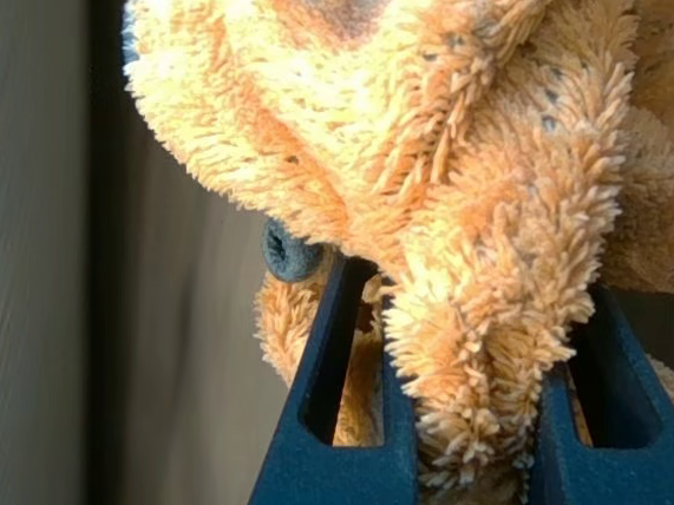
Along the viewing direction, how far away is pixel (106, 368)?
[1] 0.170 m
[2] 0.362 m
2
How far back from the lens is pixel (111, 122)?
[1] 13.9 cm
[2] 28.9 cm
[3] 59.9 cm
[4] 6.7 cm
2
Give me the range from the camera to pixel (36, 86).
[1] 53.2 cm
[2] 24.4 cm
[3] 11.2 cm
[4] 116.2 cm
2
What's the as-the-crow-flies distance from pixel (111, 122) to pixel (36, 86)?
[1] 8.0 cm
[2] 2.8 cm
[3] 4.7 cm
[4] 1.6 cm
3
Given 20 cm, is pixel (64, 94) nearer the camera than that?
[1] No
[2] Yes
1
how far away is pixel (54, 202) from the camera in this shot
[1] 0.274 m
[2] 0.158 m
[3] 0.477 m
1
